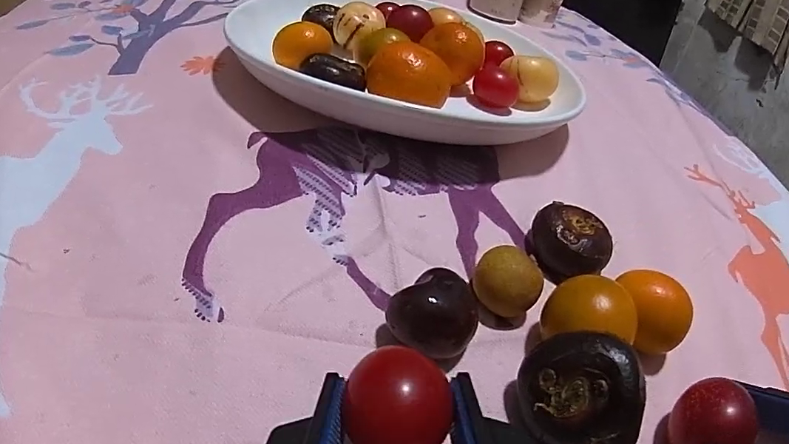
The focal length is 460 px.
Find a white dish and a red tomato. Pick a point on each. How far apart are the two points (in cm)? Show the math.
White dish: pixel (329, 96), depth ≈ 20.4 cm
Red tomato: pixel (399, 414), depth ≈ 10.3 cm
Gap in the image plane ≈ 12.2 cm
Depth gap = 20.4 − 10.3 = 10.1 cm
Straight-line distance = √(gap in the image plane² + depth gap²) = √(12.2² + 10.1²) = 15.8 cm
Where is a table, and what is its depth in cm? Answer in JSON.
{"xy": [107, 307], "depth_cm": 14.1}
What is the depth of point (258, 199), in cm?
19.5
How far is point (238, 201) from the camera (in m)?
0.19
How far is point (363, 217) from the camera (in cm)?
20.1
